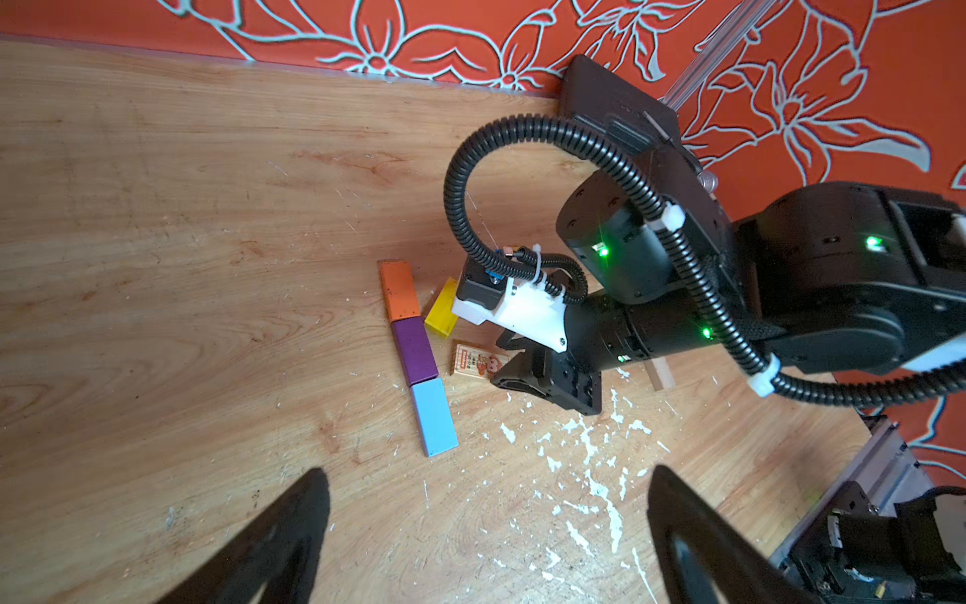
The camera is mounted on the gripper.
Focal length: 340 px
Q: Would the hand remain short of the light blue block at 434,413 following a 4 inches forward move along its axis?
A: Yep.
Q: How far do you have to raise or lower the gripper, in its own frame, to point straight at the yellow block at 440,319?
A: For the arm to point straight at the yellow block at 440,319, its up/down shift in the tool frame is 3.7 inches down.
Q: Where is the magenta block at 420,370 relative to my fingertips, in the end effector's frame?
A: In gripper coordinates, the offset from the fingertips to the magenta block at 420,370 is 2.5 inches left, 4.7 inches down and 7.6 inches forward.
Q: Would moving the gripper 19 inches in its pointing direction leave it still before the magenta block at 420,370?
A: Nope.
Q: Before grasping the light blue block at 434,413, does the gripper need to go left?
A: Yep.
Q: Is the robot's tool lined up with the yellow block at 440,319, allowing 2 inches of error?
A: Nope.
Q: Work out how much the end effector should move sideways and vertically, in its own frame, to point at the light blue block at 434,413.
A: It's 2.0 inches left and 5.7 inches down in the gripper's frame.
